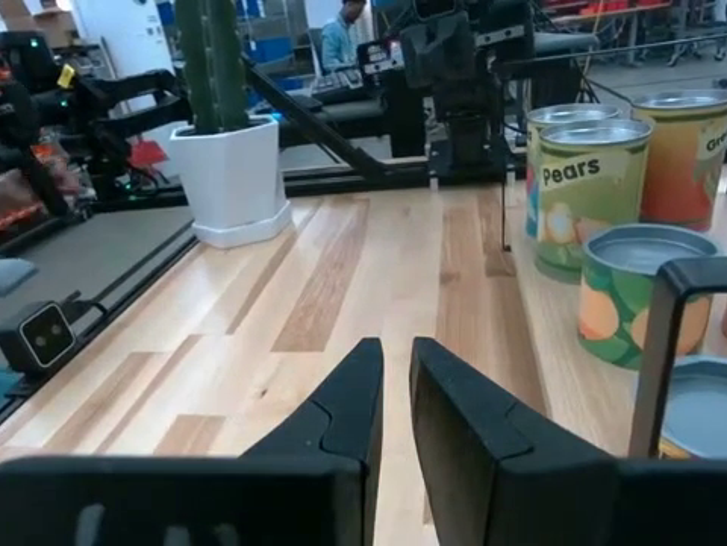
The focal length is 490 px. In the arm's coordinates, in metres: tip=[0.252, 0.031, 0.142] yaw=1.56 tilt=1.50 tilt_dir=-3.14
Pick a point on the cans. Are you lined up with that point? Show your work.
Cans: at (630, 296)
Spot straight below the gripper: below the image
Gap right in the image ≈ 0.124 m
Gap up in the image ≈ 0.132 m
Image right, in the arm's axes = (cos(yaw), sin(yaw)) = (cos(1.56), sin(1.56)) = (0.011, 1.000)
Image up, in the arm's axes = (-sin(yaw), cos(yaw)) = (-1.000, 0.011)
Move = gap right * image right + gap up * image up = 0.124 * (0.011, 1.000) + 0.132 * (-1.000, 0.011) = (-0.131, 0.125) m
Goal = tip + move = (0.252, 0.031) + (-0.131, 0.125) = (0.121, 0.156) m
Distance to move = sqrt((-0.131)^2 + 0.125^2) = 0.181 m
Lined up (within 0.02 m)? 0.181 >= 0.02, so no
